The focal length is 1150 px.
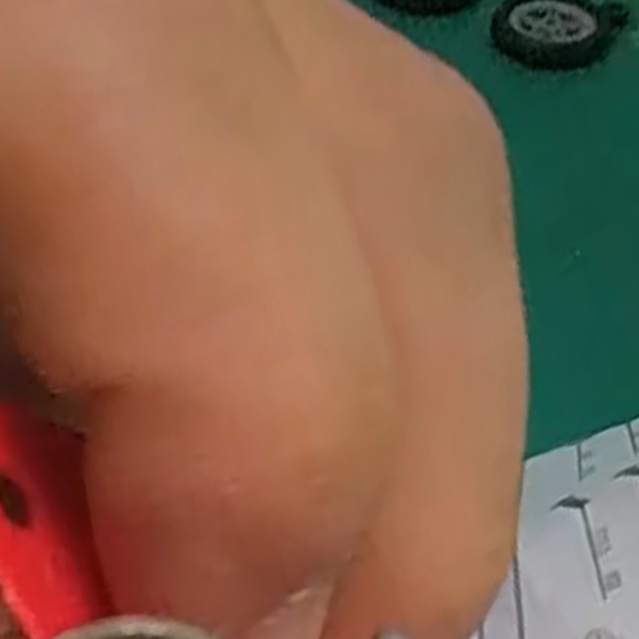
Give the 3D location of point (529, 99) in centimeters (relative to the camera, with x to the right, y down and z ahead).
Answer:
(6.6, -6.9, 36.4)

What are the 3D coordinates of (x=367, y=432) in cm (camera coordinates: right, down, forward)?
(0.3, 0.7, 6.6)

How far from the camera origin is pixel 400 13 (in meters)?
0.393

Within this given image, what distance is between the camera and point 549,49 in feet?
1.230

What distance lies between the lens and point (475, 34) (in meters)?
0.385

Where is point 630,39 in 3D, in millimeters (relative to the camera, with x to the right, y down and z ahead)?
(101, -90, 373)

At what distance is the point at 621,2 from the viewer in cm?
38.4

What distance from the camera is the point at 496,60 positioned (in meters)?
0.379

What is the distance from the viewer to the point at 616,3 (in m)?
0.384

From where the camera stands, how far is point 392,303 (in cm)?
7.0

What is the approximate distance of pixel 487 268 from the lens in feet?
0.258

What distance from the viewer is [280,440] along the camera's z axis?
0.061 metres
